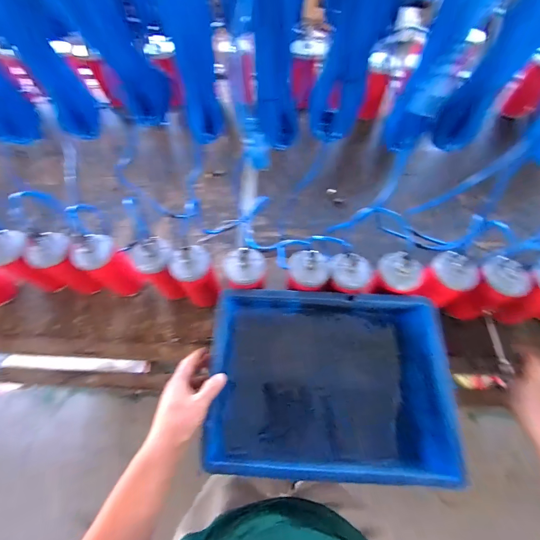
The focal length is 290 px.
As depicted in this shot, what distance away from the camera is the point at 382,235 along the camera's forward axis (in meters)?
0.725

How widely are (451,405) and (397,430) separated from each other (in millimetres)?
132

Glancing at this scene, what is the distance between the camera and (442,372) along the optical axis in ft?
1.591

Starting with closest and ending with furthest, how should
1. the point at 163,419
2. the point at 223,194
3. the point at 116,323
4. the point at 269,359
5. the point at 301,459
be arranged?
the point at 163,419 < the point at 301,459 < the point at 269,359 < the point at 116,323 < the point at 223,194

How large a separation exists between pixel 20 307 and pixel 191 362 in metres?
0.530

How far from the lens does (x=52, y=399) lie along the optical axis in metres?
1.361

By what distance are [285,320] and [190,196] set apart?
0.461 meters

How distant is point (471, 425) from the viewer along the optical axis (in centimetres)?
119.3

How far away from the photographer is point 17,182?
33.20 inches

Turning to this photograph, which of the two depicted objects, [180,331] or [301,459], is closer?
[301,459]

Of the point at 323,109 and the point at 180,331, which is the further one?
the point at 180,331

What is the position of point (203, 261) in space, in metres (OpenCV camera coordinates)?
(-0.128, -0.017, 0.549)

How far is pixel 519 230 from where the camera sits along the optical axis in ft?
2.468

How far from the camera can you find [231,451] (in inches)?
20.51

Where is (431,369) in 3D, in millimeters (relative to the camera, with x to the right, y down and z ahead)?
(287, 176, 509)

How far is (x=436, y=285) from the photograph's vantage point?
0.565 metres

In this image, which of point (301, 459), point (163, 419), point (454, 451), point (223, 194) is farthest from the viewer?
point (223, 194)

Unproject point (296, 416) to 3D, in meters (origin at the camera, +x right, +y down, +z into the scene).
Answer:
(0.053, 0.289, 0.564)

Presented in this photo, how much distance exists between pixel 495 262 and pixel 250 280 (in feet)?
1.527

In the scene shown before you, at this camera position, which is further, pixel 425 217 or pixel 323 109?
pixel 425 217

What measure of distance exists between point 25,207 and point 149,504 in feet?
2.886

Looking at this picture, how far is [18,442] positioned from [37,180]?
4.518 feet

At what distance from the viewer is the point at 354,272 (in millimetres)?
536
